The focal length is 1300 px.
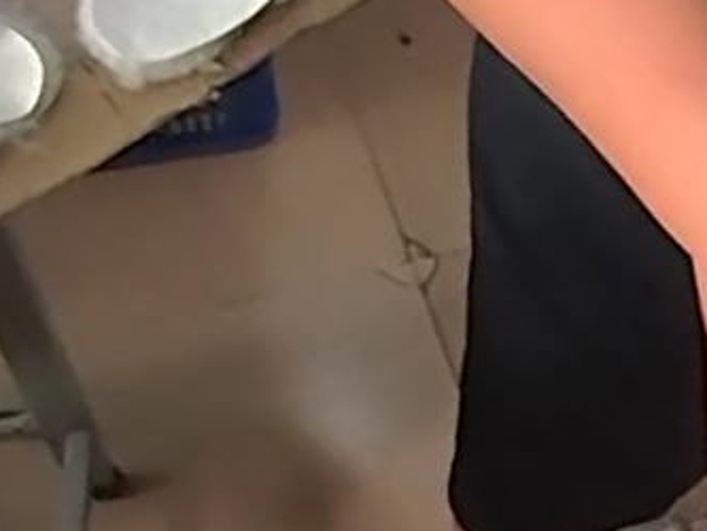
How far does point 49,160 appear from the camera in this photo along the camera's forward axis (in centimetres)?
63.7

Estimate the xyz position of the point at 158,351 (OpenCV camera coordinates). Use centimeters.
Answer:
(-17.9, 7.9, 120.2)

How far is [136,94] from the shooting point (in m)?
0.65

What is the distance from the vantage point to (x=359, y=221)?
134.3 cm

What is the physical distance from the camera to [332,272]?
1.33 metres

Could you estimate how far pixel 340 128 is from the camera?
132.8cm

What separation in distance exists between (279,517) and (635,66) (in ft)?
2.93

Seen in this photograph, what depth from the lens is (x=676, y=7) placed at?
30.6 centimetres

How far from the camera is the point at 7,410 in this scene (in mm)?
1062

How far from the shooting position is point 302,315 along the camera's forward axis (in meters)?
1.32

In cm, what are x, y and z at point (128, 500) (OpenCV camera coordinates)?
(-19.9, 20.8, 116.1)

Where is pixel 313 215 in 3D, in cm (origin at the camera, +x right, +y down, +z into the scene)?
(-4.0, -5.0, 130.9)

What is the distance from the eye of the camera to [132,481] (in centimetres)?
120.5
